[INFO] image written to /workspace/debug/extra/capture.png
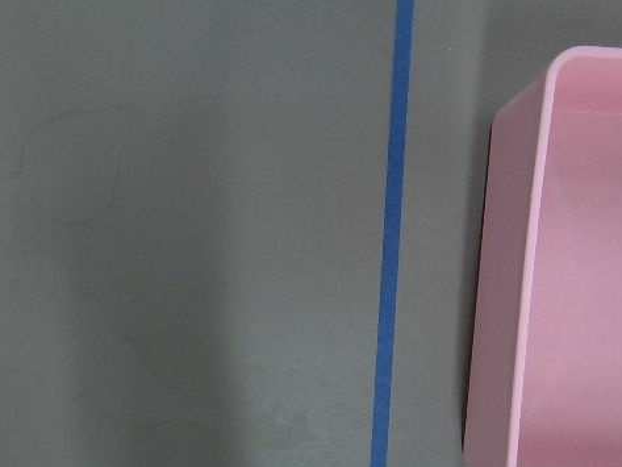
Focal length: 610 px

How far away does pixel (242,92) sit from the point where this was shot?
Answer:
Approximately 36.4 cm.
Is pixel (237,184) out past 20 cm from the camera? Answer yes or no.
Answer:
Yes.
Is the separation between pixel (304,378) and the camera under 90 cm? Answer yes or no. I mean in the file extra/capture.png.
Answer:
Yes.
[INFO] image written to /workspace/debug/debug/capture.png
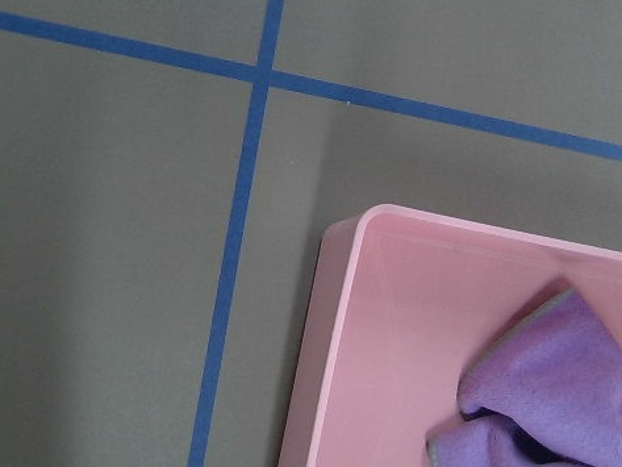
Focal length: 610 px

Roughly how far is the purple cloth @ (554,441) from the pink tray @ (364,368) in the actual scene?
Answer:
Approximately 13.0 cm.
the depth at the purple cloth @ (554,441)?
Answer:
Approximately 39.7 cm.
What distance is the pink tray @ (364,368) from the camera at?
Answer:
Approximately 39.6 cm.
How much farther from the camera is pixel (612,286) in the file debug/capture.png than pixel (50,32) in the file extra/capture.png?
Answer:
7.0 cm.
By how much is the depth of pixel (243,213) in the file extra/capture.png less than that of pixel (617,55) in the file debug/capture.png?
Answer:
6.4 cm.
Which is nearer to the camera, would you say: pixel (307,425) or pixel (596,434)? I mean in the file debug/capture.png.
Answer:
Pixel (307,425).
